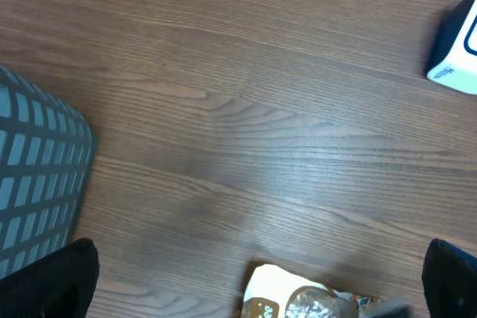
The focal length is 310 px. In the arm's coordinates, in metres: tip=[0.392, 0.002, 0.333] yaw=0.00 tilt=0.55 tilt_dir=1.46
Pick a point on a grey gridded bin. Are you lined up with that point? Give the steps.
Grey gridded bin: at (23, 145)
Where the gripper would land: (238, 193)
Offset right in the image ≈ -0.176 m
Offset up in the image ≈ 0.048 m
Image right, in the arm's axes = (cos(yaw), sin(yaw)) = (cos(0.00), sin(0.00)) = (1.000, 0.000)
Image up, in the arm's axes = (-sin(yaw), cos(yaw)) = (0.000, 1.000)
Move = offset right × image right + offset up × image up = -0.176 × (1.000, 0.000) + 0.048 × (0.000, 1.000) = (-0.176, 0.048) m
Target = tip + move = (0.392, 0.002) + (-0.176, 0.048) = (0.216, 0.050) m
Distance to move = √((-0.176)² + 0.048²) = 0.182 m
Lined up (within 0.02 m)? 0.182 ≥ 0.02, so no
